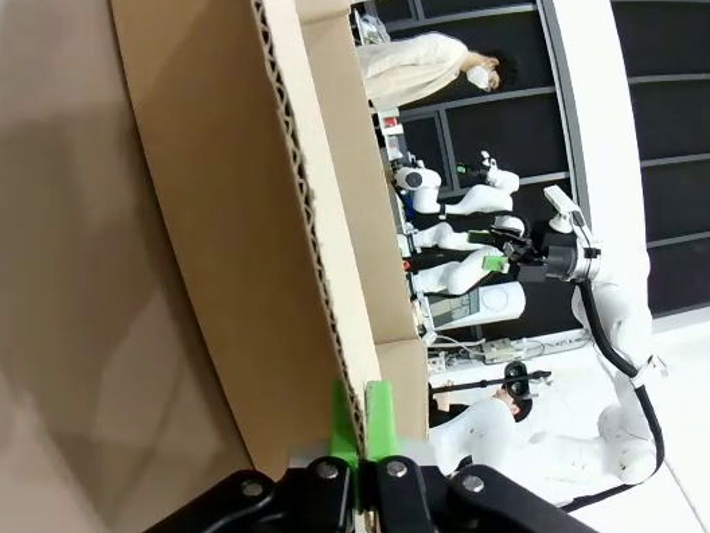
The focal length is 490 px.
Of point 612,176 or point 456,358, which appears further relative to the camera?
point 456,358

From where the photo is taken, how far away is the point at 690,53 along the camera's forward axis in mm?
3833

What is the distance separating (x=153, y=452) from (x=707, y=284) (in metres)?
5.974

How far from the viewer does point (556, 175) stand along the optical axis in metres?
4.609

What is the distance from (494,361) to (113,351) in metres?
5.305

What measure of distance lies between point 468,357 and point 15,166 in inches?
212.61

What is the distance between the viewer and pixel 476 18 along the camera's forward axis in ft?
13.997

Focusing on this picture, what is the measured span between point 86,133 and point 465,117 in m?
4.778

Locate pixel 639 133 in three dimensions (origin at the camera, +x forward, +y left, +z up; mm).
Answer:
(4180, -2833, 1339)

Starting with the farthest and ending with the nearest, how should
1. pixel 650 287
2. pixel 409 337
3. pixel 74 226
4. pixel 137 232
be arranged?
pixel 650 287, pixel 409 337, pixel 137 232, pixel 74 226

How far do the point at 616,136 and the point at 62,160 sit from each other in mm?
4959

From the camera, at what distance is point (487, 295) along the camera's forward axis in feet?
13.329

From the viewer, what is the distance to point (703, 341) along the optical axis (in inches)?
165.84

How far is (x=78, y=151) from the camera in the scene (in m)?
0.185

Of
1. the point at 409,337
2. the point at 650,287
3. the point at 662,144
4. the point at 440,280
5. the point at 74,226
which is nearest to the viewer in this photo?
the point at 74,226

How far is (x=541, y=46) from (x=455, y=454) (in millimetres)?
4463

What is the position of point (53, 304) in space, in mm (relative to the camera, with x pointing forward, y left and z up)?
(159, 114, -14)

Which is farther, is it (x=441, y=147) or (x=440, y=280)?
(x=441, y=147)

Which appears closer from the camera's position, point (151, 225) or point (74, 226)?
point (74, 226)

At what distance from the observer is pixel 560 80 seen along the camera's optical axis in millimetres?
4221

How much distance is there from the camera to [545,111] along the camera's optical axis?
4.426 m

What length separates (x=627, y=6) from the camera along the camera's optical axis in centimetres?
381.2

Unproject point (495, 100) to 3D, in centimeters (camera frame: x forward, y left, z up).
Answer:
(447.8, -137.6, 163.7)
